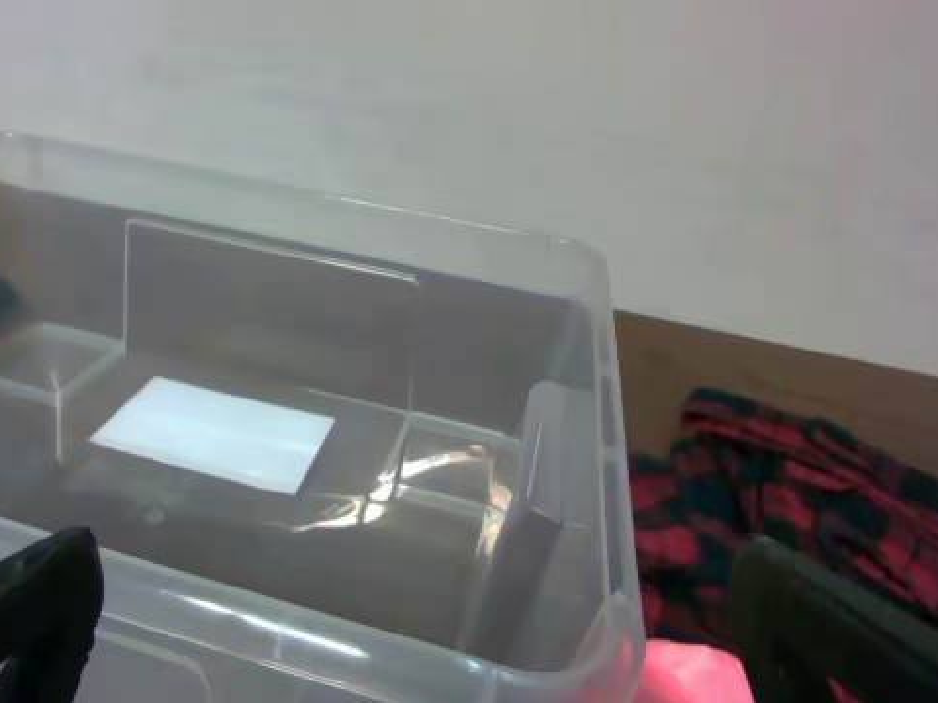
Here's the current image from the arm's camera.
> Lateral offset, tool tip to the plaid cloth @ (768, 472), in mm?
Roughly 190 mm right.
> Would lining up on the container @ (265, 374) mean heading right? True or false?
false
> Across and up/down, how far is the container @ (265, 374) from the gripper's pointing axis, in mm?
Go 97 mm left and 113 mm down.
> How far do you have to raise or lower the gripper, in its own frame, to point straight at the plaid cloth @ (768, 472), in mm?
Move 131 mm down.
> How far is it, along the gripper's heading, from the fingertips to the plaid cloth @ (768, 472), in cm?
Close to 21.3 cm.
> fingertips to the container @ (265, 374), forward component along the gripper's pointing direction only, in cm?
29.3 cm forward.
